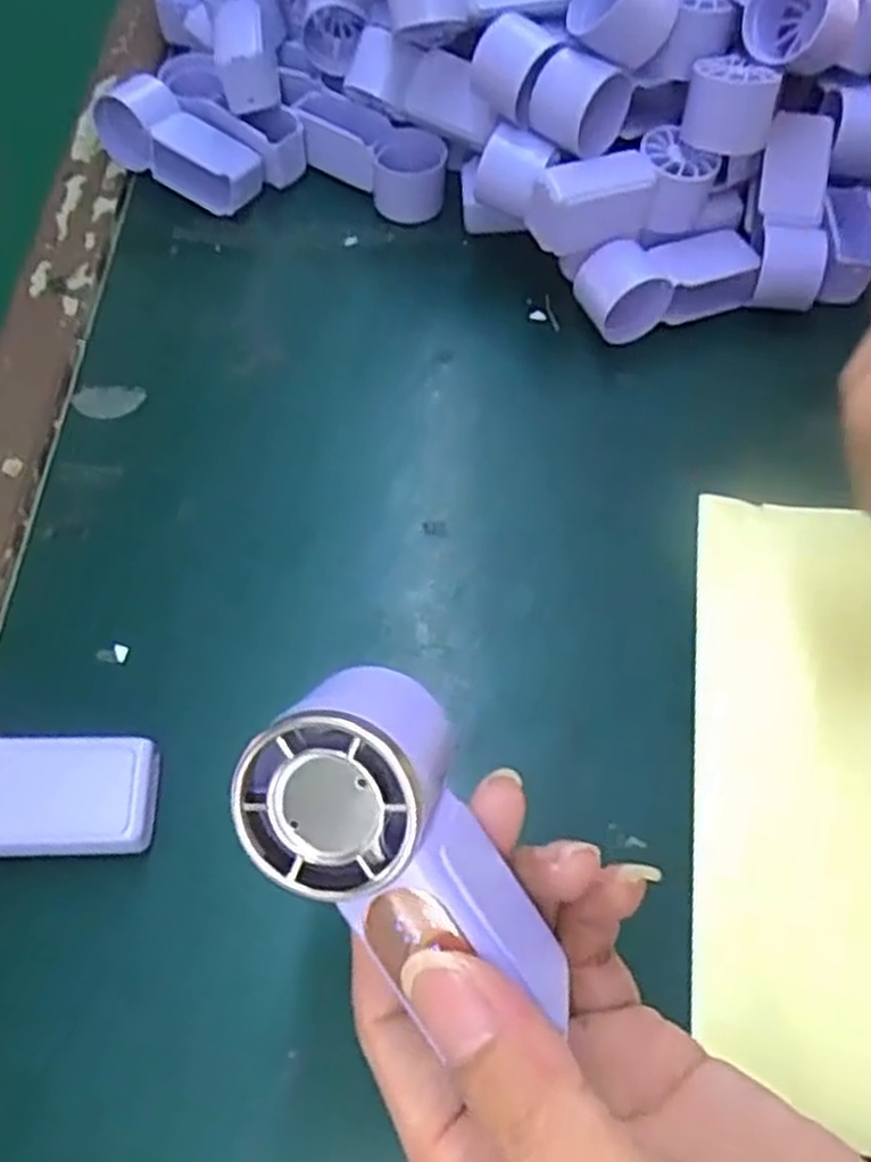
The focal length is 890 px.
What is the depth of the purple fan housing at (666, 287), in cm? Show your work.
Endpoints: (579, 305), (753, 249)
Physical size ≈ 9.0 cm
Apparent size = √((753 - 579)² + (305 - 249)²) = 183 px
Distance = focal length × physical size / apparent size = 890 × 9.0 / 183 = 43.8 cm
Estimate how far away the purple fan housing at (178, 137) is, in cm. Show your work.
Endpoints: (101, 95), (246, 205)
Physical size ≈ 9.8 cm
Apparent size = √((246 - 101)² + (205 - 95)²) = 182 px
Distance = focal length × physical size / apparent size = 890 × 9.8 / 182 = 47.9 cm
